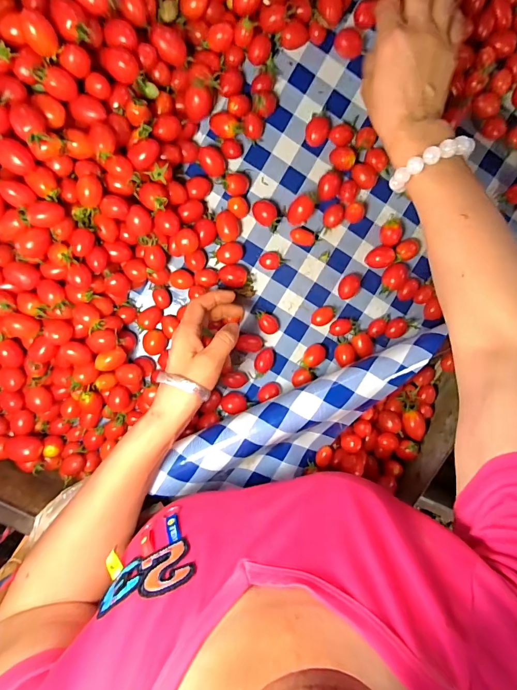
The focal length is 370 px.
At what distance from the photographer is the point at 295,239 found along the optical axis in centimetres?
44.3

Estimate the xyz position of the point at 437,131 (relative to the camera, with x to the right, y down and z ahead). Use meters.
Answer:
(0.163, -0.194, 0.341)

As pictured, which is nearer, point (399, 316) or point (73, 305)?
point (73, 305)

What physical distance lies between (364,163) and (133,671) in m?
0.50

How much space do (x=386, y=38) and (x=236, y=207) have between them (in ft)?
0.67

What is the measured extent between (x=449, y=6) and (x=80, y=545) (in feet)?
1.90

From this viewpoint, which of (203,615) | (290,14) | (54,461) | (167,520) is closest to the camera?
(203,615)

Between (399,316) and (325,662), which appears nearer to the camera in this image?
(325,662)

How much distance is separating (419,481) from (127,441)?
0.33 metres

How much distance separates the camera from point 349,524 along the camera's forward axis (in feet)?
0.93

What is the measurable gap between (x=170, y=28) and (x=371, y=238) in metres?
0.30

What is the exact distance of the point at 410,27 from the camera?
0.32 meters

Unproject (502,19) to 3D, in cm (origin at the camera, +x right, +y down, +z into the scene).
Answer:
(27.5, -36.6, 42.2)

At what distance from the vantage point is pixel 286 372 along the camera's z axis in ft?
1.57

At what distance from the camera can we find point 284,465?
43.1 centimetres

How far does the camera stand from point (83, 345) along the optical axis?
0.41 m

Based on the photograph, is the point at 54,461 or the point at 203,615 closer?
the point at 203,615

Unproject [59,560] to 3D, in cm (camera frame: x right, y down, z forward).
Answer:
(-17.4, 18.9, 32.8)

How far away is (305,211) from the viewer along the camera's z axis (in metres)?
0.43

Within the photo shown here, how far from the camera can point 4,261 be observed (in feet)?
1.21

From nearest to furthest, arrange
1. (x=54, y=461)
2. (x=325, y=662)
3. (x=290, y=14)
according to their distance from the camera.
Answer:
(x=325, y=662) → (x=290, y=14) → (x=54, y=461)

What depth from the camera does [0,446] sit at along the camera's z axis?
1.380 feet

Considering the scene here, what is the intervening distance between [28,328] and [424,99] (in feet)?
1.47
